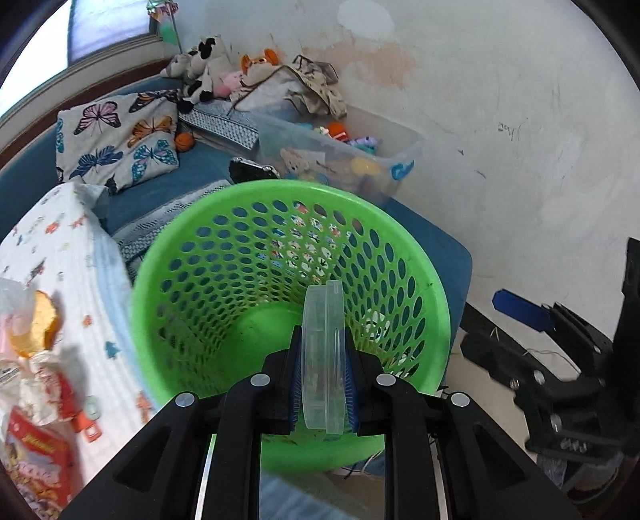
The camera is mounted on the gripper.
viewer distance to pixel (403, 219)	737 mm.
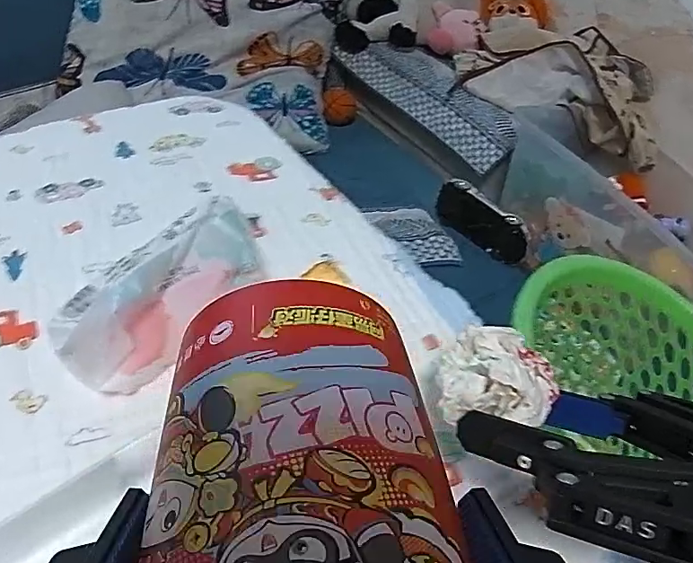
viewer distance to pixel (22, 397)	251 mm.
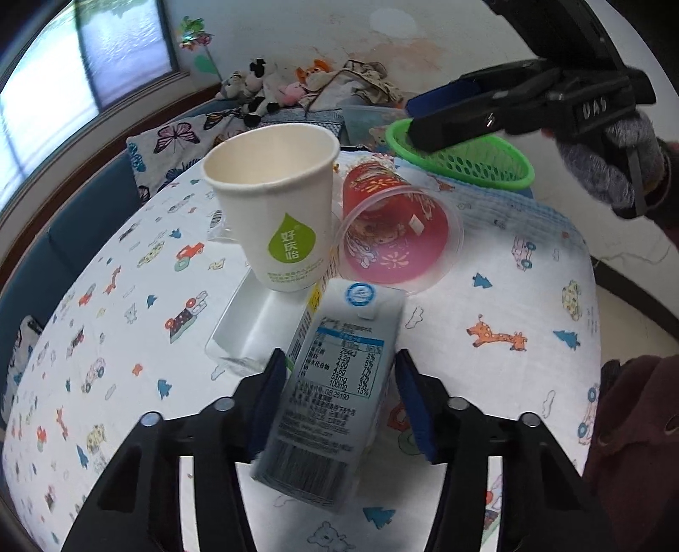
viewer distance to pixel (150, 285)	245 mm.
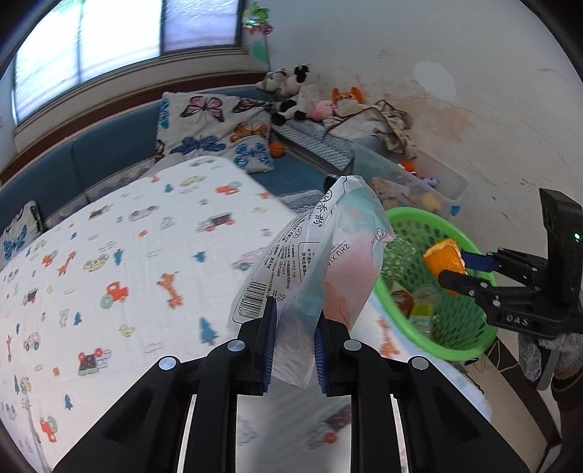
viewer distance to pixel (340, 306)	111 mm.
